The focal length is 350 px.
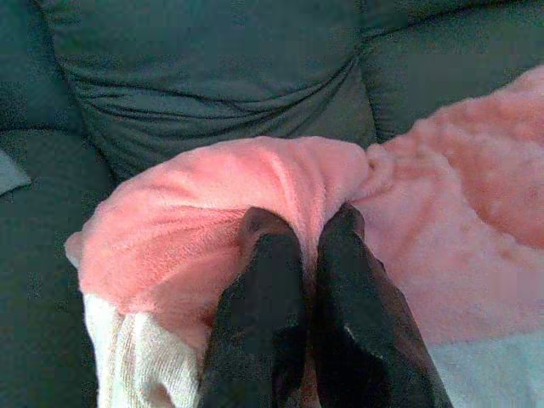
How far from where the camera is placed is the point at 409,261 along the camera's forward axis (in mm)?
102

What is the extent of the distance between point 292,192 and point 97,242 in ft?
0.23

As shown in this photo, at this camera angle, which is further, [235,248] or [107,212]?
[107,212]

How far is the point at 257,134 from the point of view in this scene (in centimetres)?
54.6

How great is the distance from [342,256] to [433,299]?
0.127 feet

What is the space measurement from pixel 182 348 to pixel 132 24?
0.48 metres

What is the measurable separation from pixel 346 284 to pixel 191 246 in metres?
0.06

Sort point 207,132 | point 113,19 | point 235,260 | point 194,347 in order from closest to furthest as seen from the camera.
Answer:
1. point 194,347
2. point 235,260
3. point 113,19
4. point 207,132

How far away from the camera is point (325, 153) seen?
116mm

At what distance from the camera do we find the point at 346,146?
119mm

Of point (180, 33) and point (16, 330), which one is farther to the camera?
point (180, 33)

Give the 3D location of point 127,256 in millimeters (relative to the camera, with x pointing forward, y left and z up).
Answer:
(108, 47, -17)

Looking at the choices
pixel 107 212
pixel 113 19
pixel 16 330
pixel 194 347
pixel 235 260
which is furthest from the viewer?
pixel 113 19

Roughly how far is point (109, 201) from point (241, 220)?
60mm

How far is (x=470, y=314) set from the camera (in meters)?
0.09

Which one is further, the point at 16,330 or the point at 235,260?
the point at 16,330

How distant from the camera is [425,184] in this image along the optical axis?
0.12 m

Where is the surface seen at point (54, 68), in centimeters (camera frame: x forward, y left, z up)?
(48.5, 31.5, 19.3)

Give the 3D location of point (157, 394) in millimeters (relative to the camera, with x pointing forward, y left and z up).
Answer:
(67, 23, -37)

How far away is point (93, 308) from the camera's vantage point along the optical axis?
4.15 inches

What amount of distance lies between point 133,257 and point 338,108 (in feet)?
1.82

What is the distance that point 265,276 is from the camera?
0.214 ft

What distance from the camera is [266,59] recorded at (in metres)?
0.51
